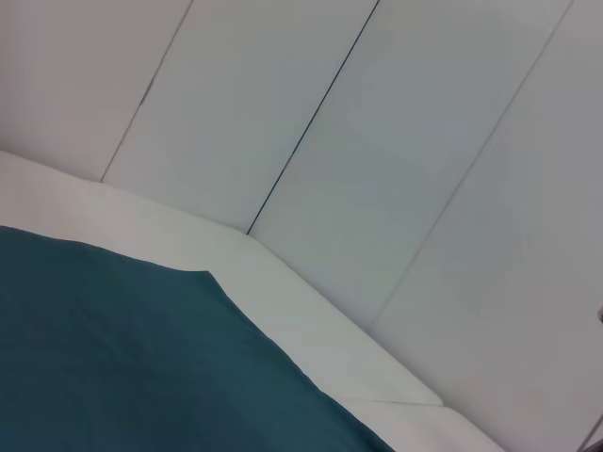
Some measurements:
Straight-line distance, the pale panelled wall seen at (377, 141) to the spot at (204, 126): 33.3 cm.
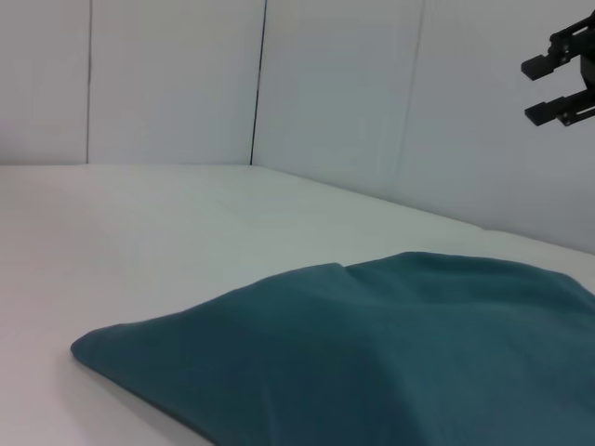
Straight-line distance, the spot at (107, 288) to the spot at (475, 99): 67.0 cm.
